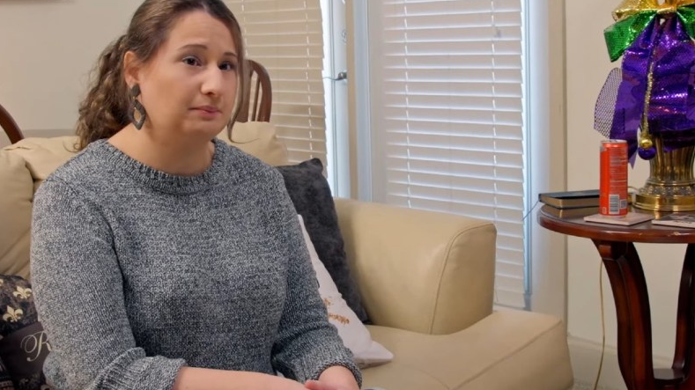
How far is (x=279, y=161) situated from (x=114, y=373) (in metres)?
1.13

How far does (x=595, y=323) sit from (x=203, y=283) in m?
1.68

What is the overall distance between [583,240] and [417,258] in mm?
812

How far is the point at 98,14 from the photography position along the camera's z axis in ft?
13.6

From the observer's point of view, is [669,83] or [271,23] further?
[271,23]

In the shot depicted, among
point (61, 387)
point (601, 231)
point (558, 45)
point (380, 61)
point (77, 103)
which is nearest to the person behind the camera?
point (61, 387)

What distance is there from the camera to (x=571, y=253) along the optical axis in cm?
288

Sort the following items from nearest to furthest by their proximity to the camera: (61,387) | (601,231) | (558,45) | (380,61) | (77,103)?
(61,387) < (601,231) < (558,45) < (380,61) < (77,103)

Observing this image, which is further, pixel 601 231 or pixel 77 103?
pixel 77 103

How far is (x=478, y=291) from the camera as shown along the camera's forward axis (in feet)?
7.32

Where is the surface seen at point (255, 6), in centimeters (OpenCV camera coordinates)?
(-35, -70, 381)

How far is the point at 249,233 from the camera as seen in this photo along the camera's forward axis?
1557mm

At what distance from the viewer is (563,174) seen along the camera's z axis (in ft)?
9.30

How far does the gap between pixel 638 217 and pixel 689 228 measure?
0.12m

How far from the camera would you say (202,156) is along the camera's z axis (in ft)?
5.11

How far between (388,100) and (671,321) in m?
1.15

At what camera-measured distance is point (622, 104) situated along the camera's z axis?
84.8 inches

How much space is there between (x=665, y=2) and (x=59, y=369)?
1.42 meters

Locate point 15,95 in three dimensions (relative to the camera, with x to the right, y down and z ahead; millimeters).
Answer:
(-1303, -391, 4007)

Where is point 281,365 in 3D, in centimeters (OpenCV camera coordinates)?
(-10, 27, 161)

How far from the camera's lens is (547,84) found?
291 centimetres

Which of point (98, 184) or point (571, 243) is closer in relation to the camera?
point (98, 184)

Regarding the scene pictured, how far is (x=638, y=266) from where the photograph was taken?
7.07 ft
